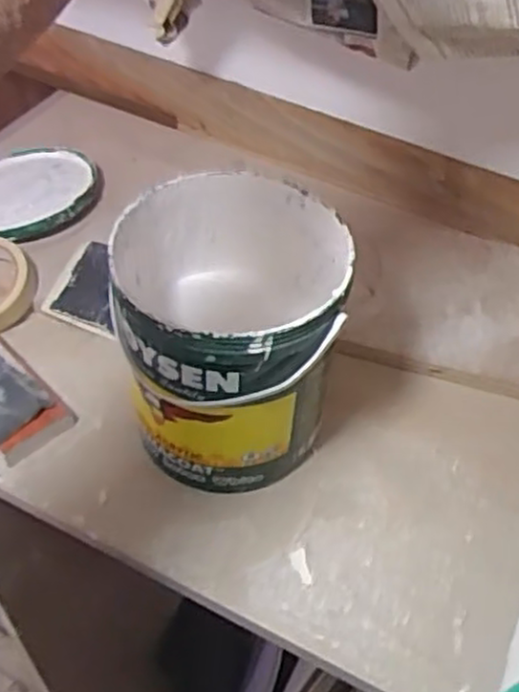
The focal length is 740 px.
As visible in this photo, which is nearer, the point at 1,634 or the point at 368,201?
the point at 368,201

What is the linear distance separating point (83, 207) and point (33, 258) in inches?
2.80

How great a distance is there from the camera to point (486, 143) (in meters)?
0.748

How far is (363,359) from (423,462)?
0.114m

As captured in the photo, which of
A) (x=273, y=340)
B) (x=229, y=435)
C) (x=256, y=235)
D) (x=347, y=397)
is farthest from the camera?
(x=347, y=397)

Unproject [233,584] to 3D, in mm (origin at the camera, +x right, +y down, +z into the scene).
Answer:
(-19, 180, 564)

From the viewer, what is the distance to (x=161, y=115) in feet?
2.976

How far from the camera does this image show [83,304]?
2.256 ft

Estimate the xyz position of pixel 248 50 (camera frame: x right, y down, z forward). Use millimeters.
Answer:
(-12, -315, 784)

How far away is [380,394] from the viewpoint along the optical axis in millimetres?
682

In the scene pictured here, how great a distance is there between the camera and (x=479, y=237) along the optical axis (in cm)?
80.4

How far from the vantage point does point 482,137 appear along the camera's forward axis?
745mm

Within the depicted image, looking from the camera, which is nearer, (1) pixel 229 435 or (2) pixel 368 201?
(1) pixel 229 435

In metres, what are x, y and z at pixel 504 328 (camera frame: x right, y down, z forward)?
(0.241, -0.017, 0.719)

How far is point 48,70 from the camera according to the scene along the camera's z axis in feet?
2.961

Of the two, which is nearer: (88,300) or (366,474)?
(366,474)

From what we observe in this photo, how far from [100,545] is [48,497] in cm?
6.1

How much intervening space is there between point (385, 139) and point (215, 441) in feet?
1.366

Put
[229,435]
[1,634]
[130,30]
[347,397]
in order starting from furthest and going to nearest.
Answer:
[1,634], [130,30], [347,397], [229,435]

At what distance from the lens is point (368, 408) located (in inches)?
26.53

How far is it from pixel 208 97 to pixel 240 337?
0.490 metres

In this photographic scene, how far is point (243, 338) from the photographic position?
462 mm

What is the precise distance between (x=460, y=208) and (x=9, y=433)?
51.6 centimetres
